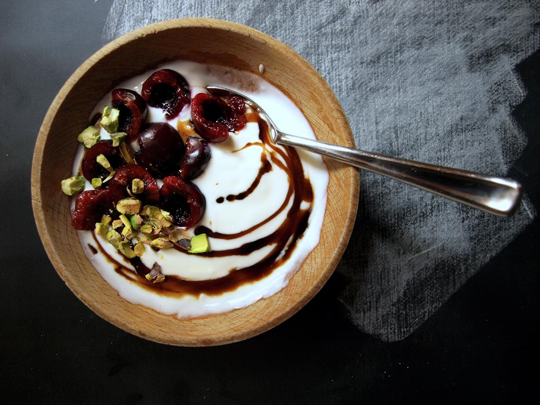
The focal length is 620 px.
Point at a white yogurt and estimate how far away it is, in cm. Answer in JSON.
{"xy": [224, 214], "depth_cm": 31.1}
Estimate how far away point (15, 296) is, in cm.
33.6
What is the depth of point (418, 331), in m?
0.332
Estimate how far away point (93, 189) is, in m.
0.309
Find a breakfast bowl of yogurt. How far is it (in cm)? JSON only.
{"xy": [191, 183], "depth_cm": 30.8}
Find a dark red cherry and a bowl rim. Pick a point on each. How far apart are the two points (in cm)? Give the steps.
Dark red cherry: pixel (217, 116), depth ≈ 31.3 cm
Bowl rim: pixel (39, 161), depth ≈ 29.4 cm
Offset in the image plane ≈ 8.5 cm
Depth offset = 31.3 − 29.4 = 1.9 cm
Total distance = √(offset in the image plane² + depth offset²) = √(8.5² + 1.9²) = 8.7 cm
